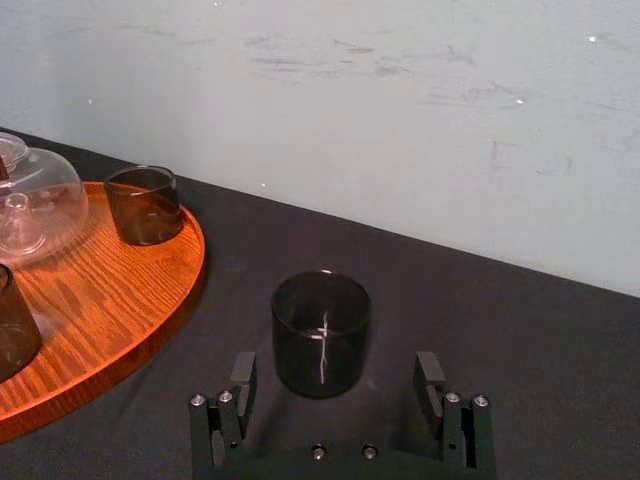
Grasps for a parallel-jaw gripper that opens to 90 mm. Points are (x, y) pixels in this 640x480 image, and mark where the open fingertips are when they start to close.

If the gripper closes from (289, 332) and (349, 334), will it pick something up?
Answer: No

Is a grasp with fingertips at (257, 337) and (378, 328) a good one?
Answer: Yes

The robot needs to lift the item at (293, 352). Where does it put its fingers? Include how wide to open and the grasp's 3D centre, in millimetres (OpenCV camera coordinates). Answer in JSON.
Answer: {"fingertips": [[256, 329], [382, 337]], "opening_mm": 86, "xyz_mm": [-2, 60, 269]}

